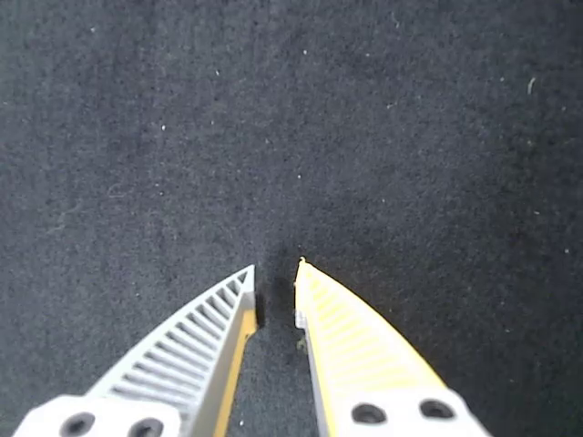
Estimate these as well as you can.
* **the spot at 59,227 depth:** 133 millimeters
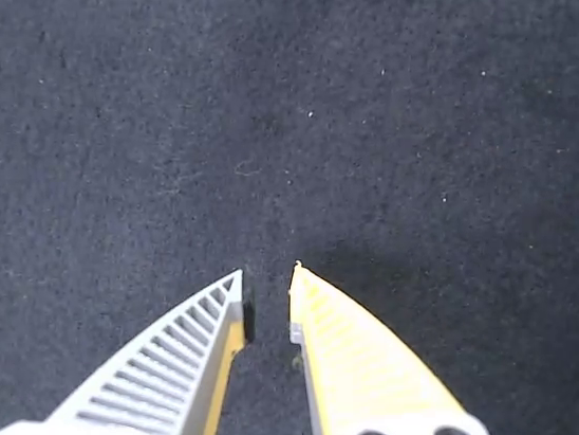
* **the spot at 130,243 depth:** 146 millimeters
